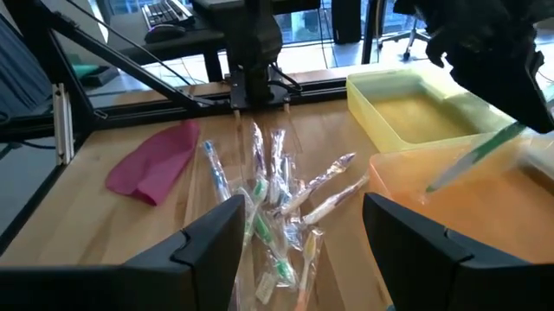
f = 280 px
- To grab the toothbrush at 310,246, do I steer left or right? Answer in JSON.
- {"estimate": "right"}
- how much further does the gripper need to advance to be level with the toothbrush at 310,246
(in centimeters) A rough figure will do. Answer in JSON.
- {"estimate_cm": 16}
